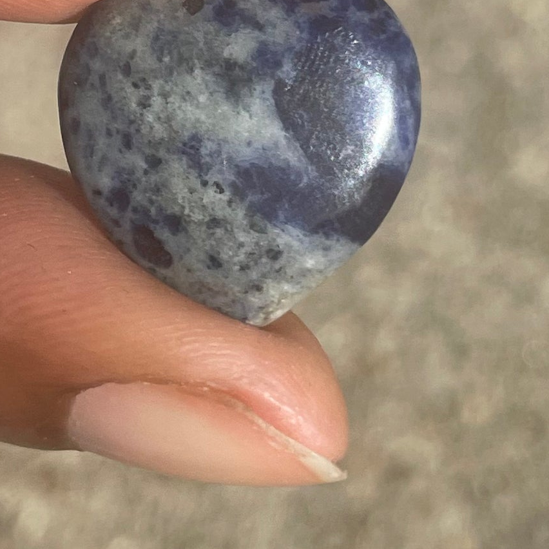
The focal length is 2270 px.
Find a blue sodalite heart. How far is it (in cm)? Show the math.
Pixel: (242, 128)
Opposite edges: (67, 155), (418, 105)
Span in the image = sqrt((418 - 67)^2 + (155 - 105)^2) = 355 px
Physical span ≈ 2.2 cm
Distance = focal length * physical span / span in the image = 2270 * 2.2 / 355 = 14.1 cm
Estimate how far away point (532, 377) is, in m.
0.183
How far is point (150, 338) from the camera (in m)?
0.142
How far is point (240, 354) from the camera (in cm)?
14.4
